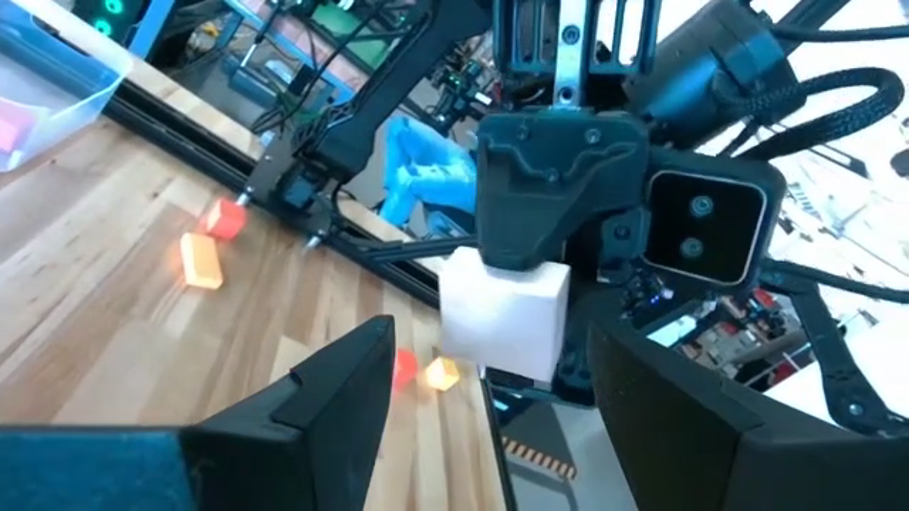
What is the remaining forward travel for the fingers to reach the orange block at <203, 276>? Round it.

roughly 33 cm

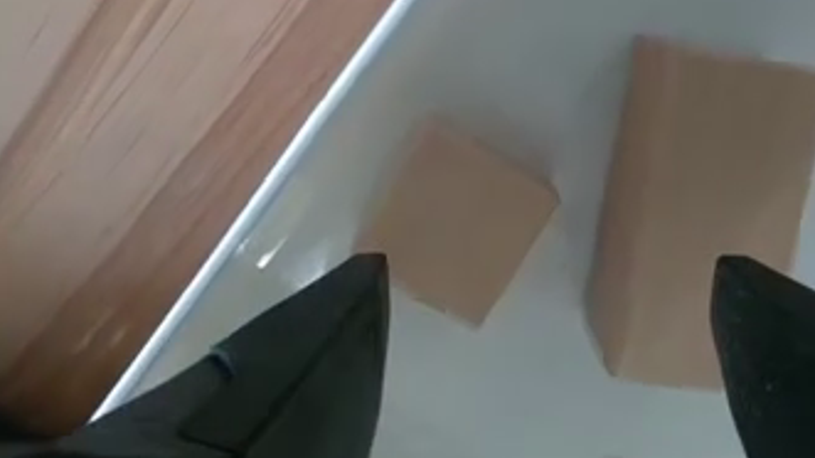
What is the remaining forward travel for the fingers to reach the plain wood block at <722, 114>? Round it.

roughly 4 cm

